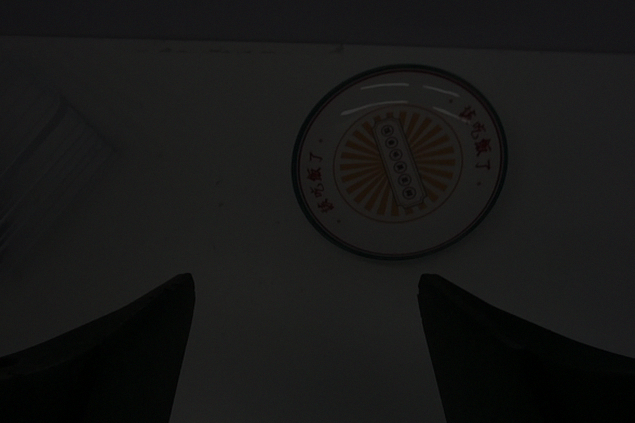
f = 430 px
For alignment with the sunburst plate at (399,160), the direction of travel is right.
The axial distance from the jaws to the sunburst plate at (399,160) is 22.6 cm.
